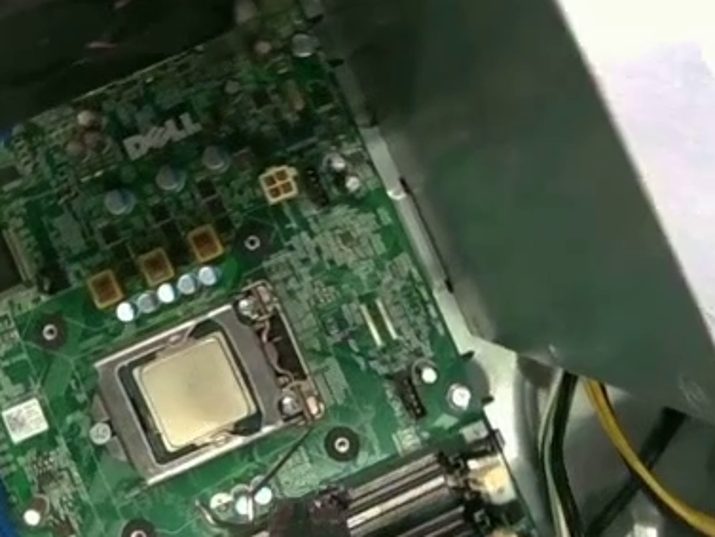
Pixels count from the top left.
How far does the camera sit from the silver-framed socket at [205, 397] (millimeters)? Estimated at 248 mm.
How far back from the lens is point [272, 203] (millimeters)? Depth: 255 mm.
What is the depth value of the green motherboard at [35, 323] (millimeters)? The depth is 244 mm.
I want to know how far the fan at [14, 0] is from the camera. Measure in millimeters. I'd estimate 134 mm.
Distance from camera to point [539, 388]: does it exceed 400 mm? No
